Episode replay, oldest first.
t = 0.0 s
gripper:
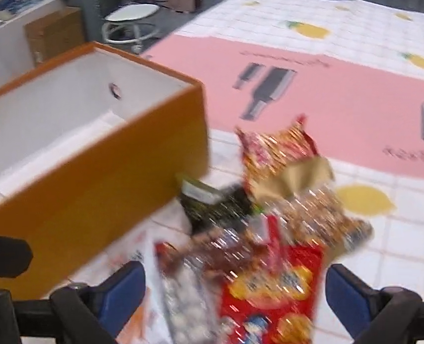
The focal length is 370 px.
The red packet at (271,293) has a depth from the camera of 24 cm.
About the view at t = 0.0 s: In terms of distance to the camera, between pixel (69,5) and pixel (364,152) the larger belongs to pixel (69,5).
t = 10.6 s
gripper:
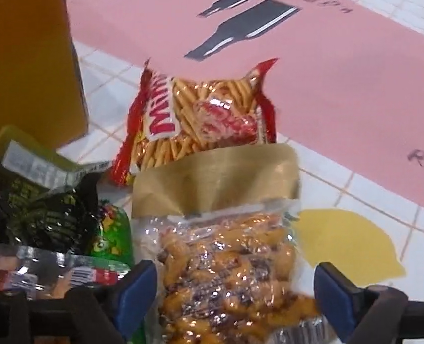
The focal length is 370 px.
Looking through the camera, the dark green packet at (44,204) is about 15 cm away.
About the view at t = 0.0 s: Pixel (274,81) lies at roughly 50 cm from the camera.
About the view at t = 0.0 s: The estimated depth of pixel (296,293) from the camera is 23 cm.
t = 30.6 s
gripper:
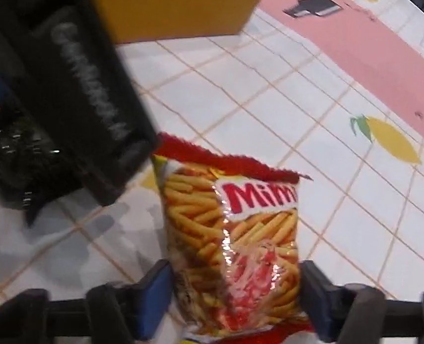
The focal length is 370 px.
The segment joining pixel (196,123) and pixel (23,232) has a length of 10 cm.
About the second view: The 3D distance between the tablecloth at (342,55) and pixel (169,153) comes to 17 cm.
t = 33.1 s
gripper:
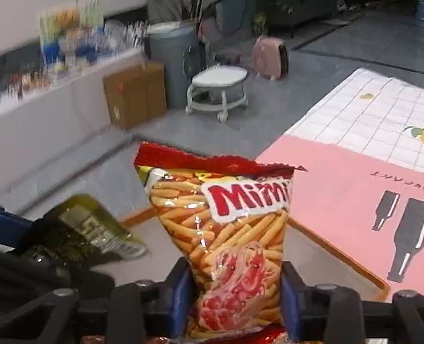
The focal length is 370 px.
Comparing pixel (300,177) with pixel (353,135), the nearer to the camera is pixel (300,177).
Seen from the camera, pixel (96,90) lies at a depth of 146 cm.
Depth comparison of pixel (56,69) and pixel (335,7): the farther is pixel (335,7).
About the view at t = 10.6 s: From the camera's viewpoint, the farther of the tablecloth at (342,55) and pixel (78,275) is the tablecloth at (342,55).
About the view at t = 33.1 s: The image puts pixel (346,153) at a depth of 53 cm.
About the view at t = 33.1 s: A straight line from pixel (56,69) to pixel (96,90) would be 20 cm long.
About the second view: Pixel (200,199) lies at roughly 16 cm from the camera.
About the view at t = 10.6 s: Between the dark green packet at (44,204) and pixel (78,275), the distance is 4 cm.
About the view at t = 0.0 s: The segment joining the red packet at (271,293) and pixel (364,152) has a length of 21 cm.
